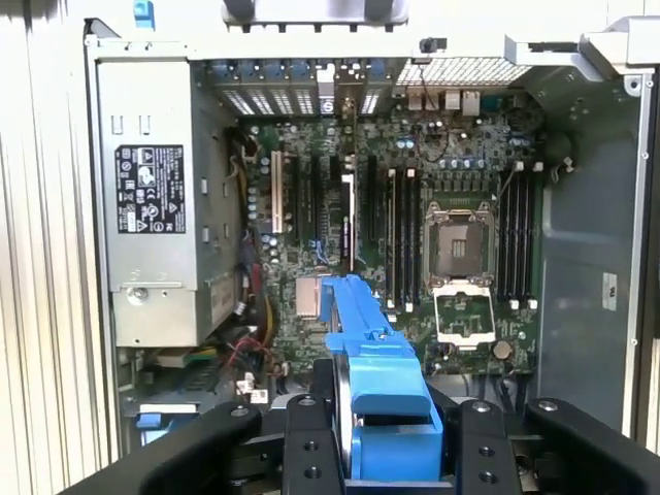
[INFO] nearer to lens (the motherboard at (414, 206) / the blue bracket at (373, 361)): blue bracket
